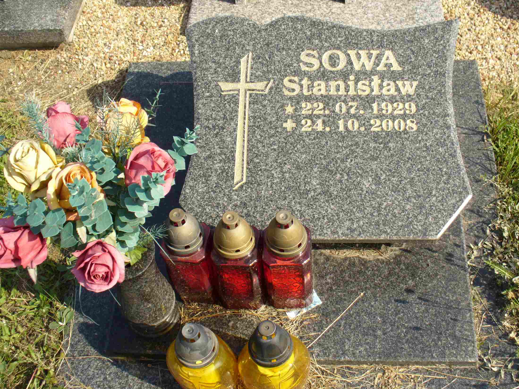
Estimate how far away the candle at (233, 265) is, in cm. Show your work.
Edge pixels: (232, 211), (238, 309)
True size ≈ 18.7 cm
Size in pixels = sqrt((238 - 232)^2 + (309 - 211)^2) = 98 px
Focal length ≈ 650 px
Distance = focal length * true size / size in pixels = 650 * 18.7 / 98 = 124.0 cm
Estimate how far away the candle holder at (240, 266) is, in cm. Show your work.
Edge pixels: (233, 211), (239, 309)
True size ≈ 18.8 cm
Size in pixels = sqrt((239 - 233)^2 + (309 - 211)^2) = 98 px
Distance = focal length * true size / size in pixels = 650 * 18.8 / 98 = 124.7 cm
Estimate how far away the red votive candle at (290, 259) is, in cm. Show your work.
Edge pixels: (285, 210), (288, 309)
True size ≈ 18.8 cm
Size in pixels = sqrt((288 - 285)^2 + (309 - 210)^2) = 99 px
Distance = focal length * true size / size in pixels = 650 * 18.8 / 99 = 123.4 cm
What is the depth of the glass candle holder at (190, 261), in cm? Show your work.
Edge pixels: (180, 208), (188, 302)
True size ≈ 18.1 cm
Size in pixels = sqrt((188 - 180)^2 + (302 - 208)^2) = 94 px
Distance = focal length * true size / size in pixels = 650 * 18.1 / 94 = 125.2 cm
